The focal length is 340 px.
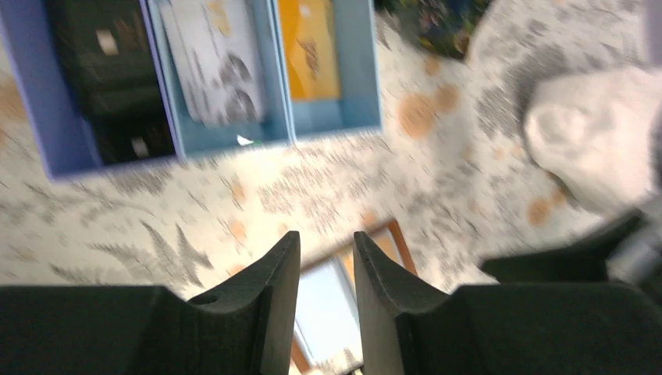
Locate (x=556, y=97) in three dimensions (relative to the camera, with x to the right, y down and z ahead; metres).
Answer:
(0.238, -0.100, 0.354)

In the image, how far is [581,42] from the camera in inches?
16.16

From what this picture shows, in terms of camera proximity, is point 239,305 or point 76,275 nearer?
point 239,305

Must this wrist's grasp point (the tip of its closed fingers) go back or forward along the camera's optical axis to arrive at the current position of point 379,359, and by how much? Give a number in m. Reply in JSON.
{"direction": "back", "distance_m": 0.074}

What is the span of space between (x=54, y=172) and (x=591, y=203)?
20.98 inches

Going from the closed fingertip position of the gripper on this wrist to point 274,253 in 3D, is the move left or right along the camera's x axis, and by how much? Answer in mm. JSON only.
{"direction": "left", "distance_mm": 17}

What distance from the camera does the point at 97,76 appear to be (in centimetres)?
23.1

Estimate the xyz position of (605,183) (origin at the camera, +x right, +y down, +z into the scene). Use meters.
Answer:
(0.314, -0.009, 0.382)

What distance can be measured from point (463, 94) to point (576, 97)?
11.2 cm

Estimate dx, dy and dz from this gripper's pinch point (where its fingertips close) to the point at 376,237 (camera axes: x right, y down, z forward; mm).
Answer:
(48, 29, 204)

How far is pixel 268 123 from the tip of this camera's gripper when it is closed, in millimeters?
162

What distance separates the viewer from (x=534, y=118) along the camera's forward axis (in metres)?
0.379

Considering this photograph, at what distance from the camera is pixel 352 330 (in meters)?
0.357

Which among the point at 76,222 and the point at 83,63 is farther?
the point at 76,222

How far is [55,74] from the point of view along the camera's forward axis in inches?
8.67

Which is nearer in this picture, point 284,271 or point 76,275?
point 284,271

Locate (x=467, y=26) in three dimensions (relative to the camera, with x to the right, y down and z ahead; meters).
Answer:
(0.123, -0.151, 0.306)

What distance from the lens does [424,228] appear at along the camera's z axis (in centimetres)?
37.3

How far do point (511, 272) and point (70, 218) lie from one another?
362mm

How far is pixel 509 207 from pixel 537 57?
0.591ft

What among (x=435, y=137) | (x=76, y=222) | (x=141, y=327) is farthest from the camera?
(x=435, y=137)

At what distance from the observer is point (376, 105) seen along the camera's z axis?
0.847ft

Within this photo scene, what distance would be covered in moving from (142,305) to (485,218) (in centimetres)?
41.9

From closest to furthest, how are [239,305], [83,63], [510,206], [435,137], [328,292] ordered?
[239,305]
[83,63]
[328,292]
[435,137]
[510,206]

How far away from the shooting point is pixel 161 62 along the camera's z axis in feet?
0.758

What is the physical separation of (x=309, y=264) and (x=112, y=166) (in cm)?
18.8

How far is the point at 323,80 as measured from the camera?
0.300m
